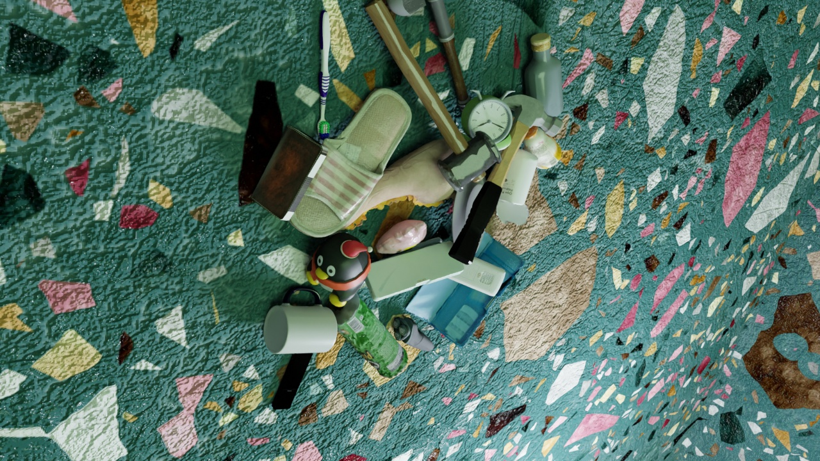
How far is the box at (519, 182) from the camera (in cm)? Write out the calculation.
Edge pixels: (524, 149), (510, 223)
Physical span ~ 14.6 cm
Apparent span = sqrt((524 - 510)**2 + (223 - 149)**2) = 75 px
Focal length ~ 590 px
Depth = focal length * physical span / apparent span = 590 * 14.6 / 75 = 114.9 cm
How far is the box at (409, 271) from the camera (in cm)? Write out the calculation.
Edge pixels: (370, 292), (460, 262)
Physical span ~ 17.7 cm
Apparent span = sqrt((460 - 370)**2 + (292 - 262)**2) = 95 px
Depth = focal length * physical span / apparent span = 590 * 17.7 / 95 = 109.9 cm
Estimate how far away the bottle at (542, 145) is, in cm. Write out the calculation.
Edge pixels: (529, 129), (555, 165)
Physical span ~ 8.7 cm
Apparent span = sqrt((555 - 529)**2 + (165 - 129)**2) = 44 px
Depth = focal length * physical span / apparent span = 590 * 8.7 / 44 = 116.7 cm
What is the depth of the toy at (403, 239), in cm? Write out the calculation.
Edge pixels: (374, 248), (426, 226)
Physical span ~ 10.1 cm
Apparent span = sqrt((426 - 374)**2 + (248 - 226)**2) = 56 px
Depth = focal length * physical span / apparent span = 590 * 10.1 / 56 = 106.4 cm
